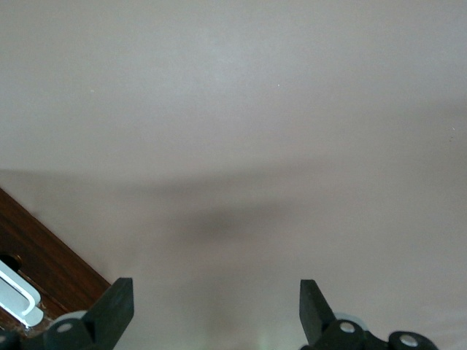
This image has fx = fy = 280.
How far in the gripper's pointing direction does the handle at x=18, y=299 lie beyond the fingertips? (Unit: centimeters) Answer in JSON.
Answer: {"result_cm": 23.2}
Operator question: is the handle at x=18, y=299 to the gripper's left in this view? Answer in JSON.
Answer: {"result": true}
